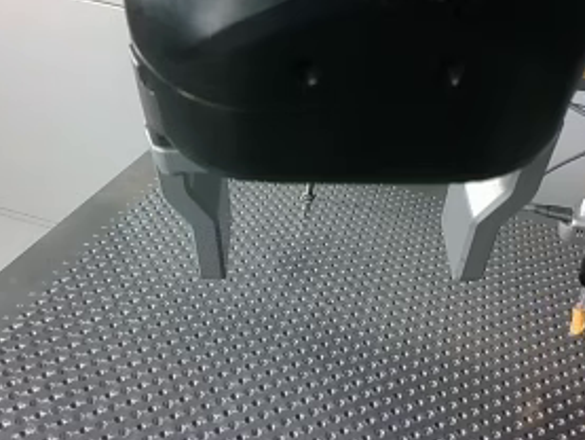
Question: For this image, determine the depth of the spot at x=26, y=136.
Answer: Approx. 1.78m

Question: the spot at x=438, y=373 vs the spot at x=125, y=106, which is further away
Answer: The spot at x=125, y=106

Question: More than 1.2m between the camera and the spot at x=533, y=356? Write 1 for yes and 0 for no.
Answer: 0

Question: Check: the spot at x=309, y=208 nearer than 0.68m to camera? Write 1 for yes and 0 for no.
Answer: 0

Question: In this picture, how far from the camera is the spot at x=9, y=77?
Answer: Approx. 1.69m

Question: Could you estimate how far the spot at x=17, y=149 is from the camera?
Answer: Approx. 1.81m

